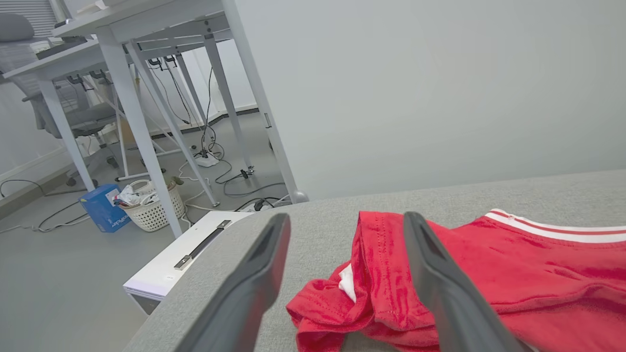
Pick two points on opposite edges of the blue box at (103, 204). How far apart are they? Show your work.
Actual size ≈ 20.7 cm
Opposite edges: (95, 189), (118, 229)
Size in pixels = √((118 − 95)² + (229 − 189)²) = 46 px
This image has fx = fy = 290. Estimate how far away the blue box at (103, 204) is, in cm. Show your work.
Distance = focal length × actual size / size in pixels = 290 × 20.7 / 46 = 130.5 cm
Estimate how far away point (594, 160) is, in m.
0.533
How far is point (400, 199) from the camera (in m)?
0.401
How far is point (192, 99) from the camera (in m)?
2.529
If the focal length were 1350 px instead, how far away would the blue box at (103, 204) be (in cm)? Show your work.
Distance = focal length × actual size / size in pixels = 1350 × 20.7 / 46 = 607.5 cm
